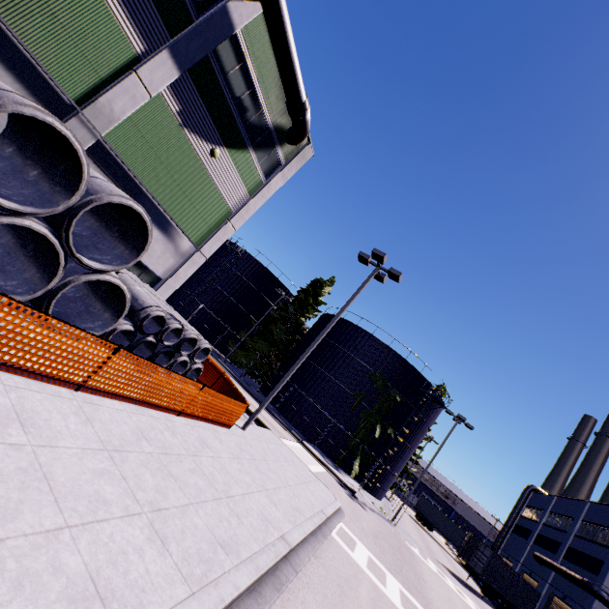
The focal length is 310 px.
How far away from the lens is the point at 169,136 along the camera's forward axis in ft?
44.6

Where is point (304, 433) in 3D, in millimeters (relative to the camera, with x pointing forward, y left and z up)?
(29676, 39, -12375)

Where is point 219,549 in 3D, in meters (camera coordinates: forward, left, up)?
(5.05, 1.38, -4.00)

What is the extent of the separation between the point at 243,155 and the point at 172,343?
11025mm

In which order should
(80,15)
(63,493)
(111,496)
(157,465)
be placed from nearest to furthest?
(63,493)
(111,496)
(157,465)
(80,15)

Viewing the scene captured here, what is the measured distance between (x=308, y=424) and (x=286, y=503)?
2132 cm

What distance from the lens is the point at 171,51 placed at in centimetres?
1186

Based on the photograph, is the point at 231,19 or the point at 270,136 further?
the point at 270,136

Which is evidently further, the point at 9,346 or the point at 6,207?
the point at 6,207

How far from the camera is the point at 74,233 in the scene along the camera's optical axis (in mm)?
9043

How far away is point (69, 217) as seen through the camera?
22.5ft

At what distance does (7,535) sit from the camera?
2.87 metres

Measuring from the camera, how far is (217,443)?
30.5 ft

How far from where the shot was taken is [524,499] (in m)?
48.4

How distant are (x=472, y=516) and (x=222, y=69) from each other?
87.9m

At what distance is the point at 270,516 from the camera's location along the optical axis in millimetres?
7644

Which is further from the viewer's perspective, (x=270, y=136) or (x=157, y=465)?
(x=270, y=136)

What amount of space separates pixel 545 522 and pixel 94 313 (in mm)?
57590

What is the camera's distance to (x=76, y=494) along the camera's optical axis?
3.85m

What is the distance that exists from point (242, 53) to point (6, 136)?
10239 millimetres

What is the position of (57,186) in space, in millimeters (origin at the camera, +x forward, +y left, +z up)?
(6994, 5587, 2678)

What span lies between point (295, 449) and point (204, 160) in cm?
1825

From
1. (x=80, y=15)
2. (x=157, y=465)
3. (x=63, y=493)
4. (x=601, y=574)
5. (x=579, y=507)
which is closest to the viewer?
(x=63, y=493)
